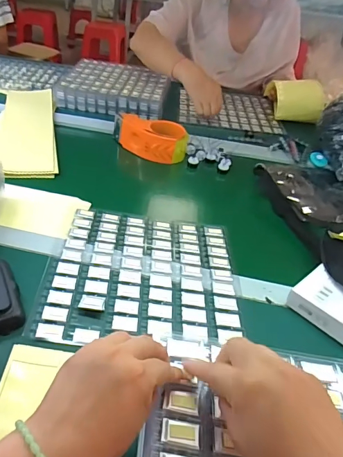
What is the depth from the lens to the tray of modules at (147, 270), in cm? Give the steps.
Edges: (26, 327), (243, 330)
Physical span across the view ~ 30.3 cm
Span in the image = sqrt((243 - 26)**2 + (330 - 327)**2) = 217 px
Focal length ~ 390 px
Depth = focal length * physical span / span in the image = 390 * 30.3 / 217 = 54.5 cm
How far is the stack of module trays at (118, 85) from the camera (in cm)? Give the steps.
Edges: (56, 83), (163, 101)
Physical span across the view ~ 29.1 cm
Span in the image = sqrt((163 - 56)**2 + (101 - 83)**2) = 109 px
Depth = focal length * physical span / span in the image = 390 * 29.1 / 109 = 104.1 cm
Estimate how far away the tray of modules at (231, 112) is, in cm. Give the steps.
Edges: (179, 113), (282, 127)
Physical span across the view ~ 28.4 cm
Span in the image = sqrt((282 - 179)**2 + (127 - 113)**2) = 104 px
Depth = focal length * physical span / span in the image = 390 * 28.4 / 104 = 106.5 cm
